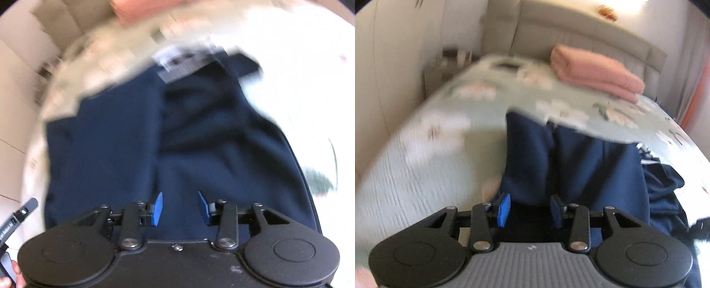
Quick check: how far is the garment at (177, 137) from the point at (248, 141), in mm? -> 103
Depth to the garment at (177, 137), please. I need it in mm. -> 249
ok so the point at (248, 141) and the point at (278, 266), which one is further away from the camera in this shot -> point at (248, 141)
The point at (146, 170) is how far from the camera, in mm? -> 241
